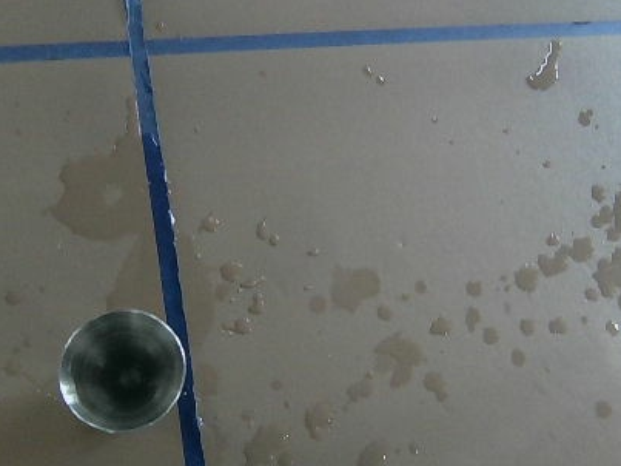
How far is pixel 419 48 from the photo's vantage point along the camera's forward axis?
18.69 inches

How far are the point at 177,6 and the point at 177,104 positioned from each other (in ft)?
0.204

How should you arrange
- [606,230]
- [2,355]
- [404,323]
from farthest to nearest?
[606,230], [404,323], [2,355]

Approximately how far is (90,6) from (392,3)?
0.619 ft

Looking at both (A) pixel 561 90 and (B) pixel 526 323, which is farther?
(A) pixel 561 90

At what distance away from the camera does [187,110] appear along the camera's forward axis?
433 millimetres

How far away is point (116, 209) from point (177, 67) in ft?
0.310

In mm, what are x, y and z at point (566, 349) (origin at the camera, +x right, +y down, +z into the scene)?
(163, 74, 448)

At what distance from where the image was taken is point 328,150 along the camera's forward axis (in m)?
0.446

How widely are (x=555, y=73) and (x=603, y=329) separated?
17.7cm

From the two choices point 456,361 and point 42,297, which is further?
point 456,361

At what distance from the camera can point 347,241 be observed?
435 millimetres

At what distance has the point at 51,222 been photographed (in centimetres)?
40.2

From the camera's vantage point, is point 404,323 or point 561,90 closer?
point 404,323

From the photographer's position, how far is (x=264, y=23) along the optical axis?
456 millimetres

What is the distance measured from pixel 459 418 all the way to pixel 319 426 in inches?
3.41

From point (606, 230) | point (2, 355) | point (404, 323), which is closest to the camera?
point (2, 355)

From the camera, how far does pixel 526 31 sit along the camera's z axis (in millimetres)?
495

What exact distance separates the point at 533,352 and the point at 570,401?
0.127ft

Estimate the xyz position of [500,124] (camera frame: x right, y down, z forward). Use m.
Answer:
(0.126, -0.072, 0.474)

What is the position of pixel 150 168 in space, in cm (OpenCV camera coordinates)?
(-9.2, -3.7, 42.0)

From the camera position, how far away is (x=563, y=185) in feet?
1.554

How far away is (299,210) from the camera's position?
0.433 metres
